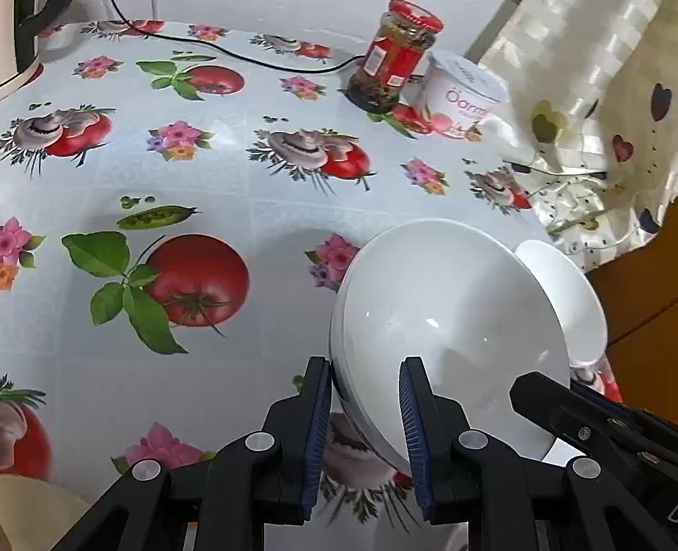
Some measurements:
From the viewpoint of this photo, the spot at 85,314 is 182 mm away.
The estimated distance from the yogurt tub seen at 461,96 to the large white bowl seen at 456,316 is 336 mm.
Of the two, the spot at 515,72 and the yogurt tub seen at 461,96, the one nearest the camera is the yogurt tub seen at 461,96.
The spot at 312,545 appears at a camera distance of 160 mm.
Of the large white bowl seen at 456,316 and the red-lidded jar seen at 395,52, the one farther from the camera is the red-lidded jar.
